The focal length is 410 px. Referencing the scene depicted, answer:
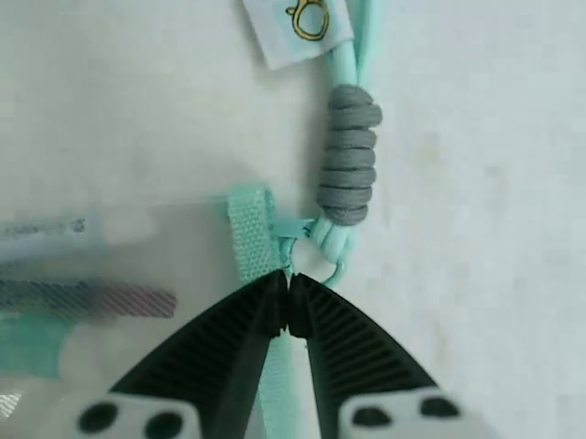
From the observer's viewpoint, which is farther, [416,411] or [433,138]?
[433,138]

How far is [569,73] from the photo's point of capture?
0.501ft

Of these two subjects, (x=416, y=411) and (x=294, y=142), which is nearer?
(x=416, y=411)

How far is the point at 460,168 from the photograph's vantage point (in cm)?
16.3

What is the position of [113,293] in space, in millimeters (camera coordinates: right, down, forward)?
(-73, 33, 175)

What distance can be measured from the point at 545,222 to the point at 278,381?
12.3 cm

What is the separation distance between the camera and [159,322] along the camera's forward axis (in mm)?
176

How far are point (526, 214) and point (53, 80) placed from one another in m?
0.19

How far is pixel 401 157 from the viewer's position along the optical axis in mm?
163

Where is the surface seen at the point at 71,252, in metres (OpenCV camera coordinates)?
(-0.089, 0.016, 0.172)

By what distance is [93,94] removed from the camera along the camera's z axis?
0.527 ft

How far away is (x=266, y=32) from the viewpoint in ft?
0.49

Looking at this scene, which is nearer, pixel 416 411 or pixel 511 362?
pixel 416 411

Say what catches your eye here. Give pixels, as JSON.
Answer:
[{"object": "cord", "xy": [348, 155]}]

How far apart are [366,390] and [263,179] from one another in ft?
0.33

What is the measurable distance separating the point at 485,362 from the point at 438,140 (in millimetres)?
99

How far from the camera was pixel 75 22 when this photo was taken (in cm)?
15.5

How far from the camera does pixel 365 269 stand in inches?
6.85
